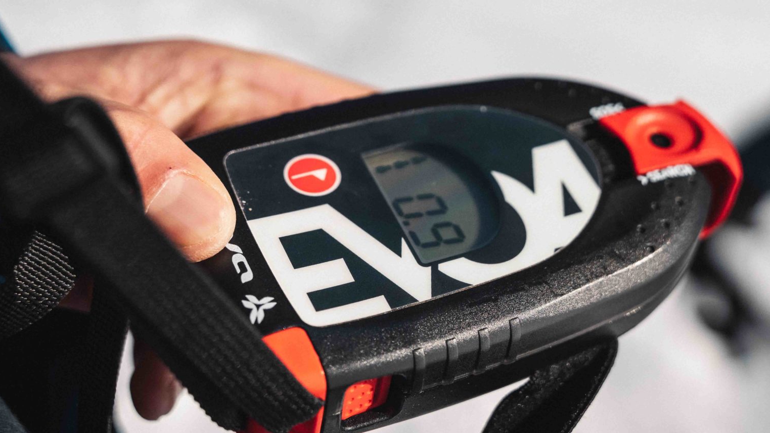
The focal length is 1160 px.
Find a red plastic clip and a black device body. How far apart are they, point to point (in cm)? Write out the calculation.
Red plastic clip: at (679, 149), depth: about 25.3 cm
Black device body: at (454, 310), depth: about 21.7 cm
Gap in the image plane: about 5.9 cm
Depth gap = 25.3 - 21.7 = 3.6 cm
Distance = sqrt(gap in the image plane^2 + depth gap^2) = sqrt(5.9^2 + 3.6^2) = 6.9 cm
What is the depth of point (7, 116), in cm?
16.2
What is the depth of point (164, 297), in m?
0.175
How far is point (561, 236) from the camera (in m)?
0.236
